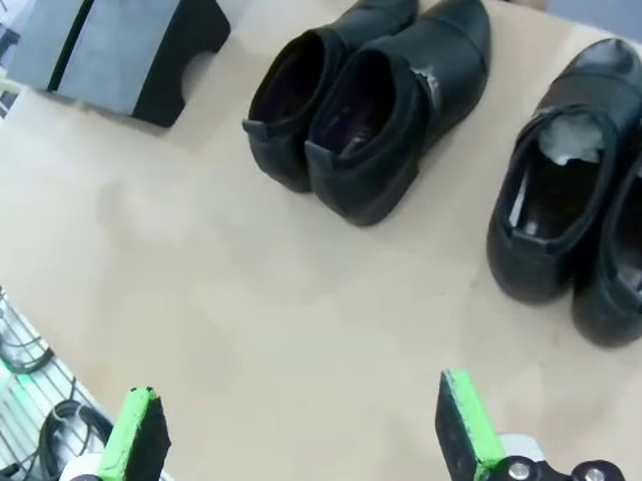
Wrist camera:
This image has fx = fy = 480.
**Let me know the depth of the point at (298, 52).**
The point at (298, 52) is at a depth of 41.8 centimetres.

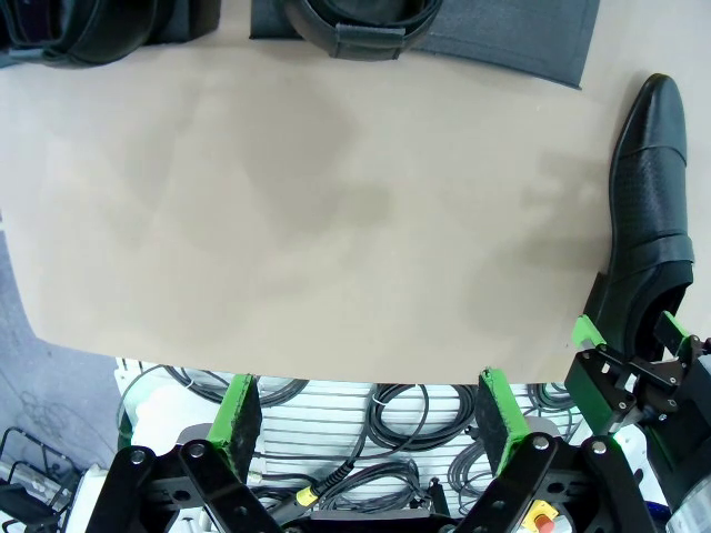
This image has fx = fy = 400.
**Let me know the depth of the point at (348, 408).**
The point at (348, 408) is at a depth of 59.3 centimetres.

